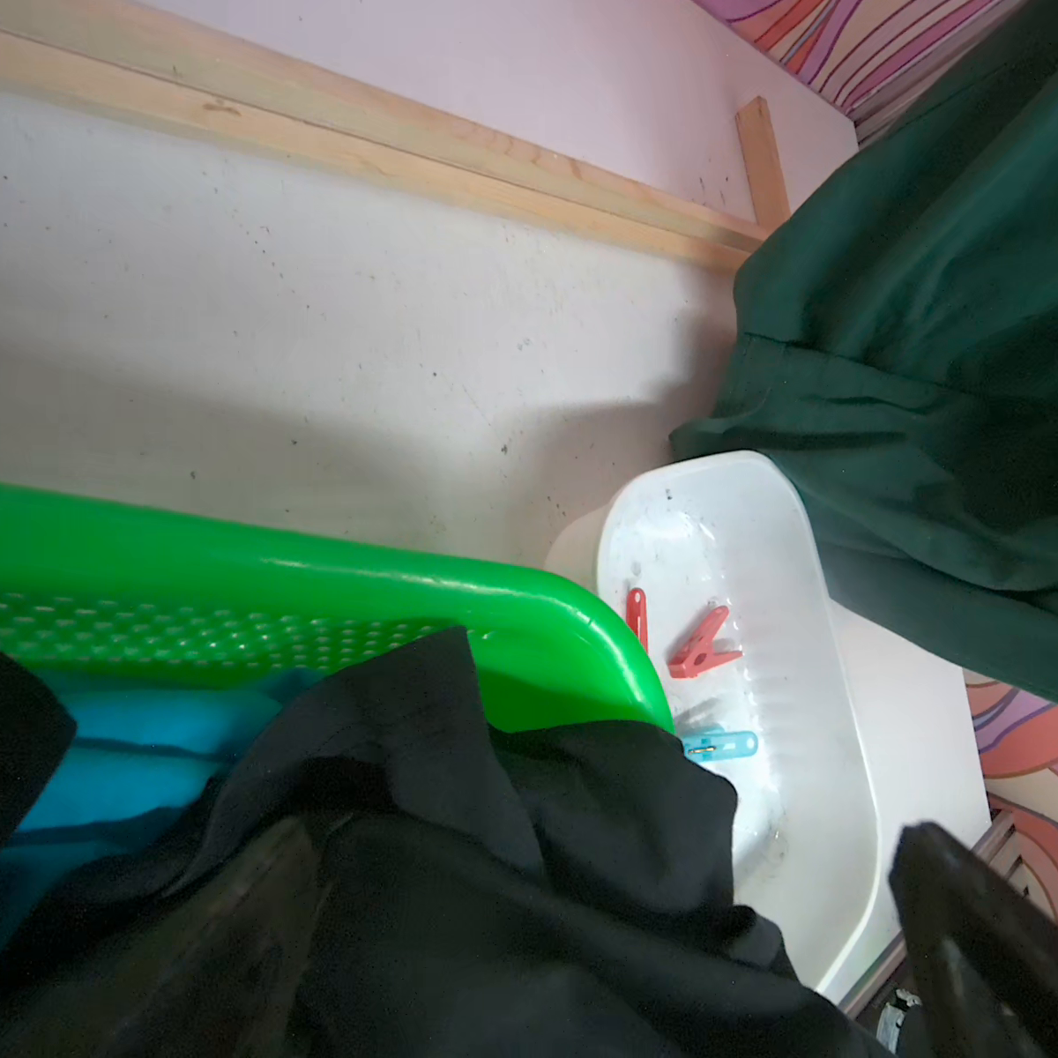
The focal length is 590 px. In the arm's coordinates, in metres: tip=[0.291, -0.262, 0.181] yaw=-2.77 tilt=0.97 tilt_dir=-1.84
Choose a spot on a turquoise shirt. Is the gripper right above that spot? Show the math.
Turquoise shirt: at (133, 768)
Going straight down, the gripper lands at: (394, 789)
Offset right in the picture ≈ -0.054 m
Offset up in the picture ≈ 0.006 m
Picture right, in the arm's axes = (cos(yaw), sin(yaw)) = (cos(-2.77), sin(-2.77)) = (-0.932, -0.363)
Picture up, in the arm's axes = (-sin(yaw), cos(yaw)) = (0.363, -0.932)
Move = offset right × picture right + offset up × picture up = -0.054 × (-0.932, -0.363) + 0.006 × (0.363, -0.932) = (0.053, 0.014) m
Goal = tip + move = (0.291, -0.262) + (0.053, 0.014) = (0.344, -0.248) m
Length of the move = √(0.053² + 0.014²) = 0.055 m
Lined up (within 0.02 m)? 0.055 ≥ 0.02, so no
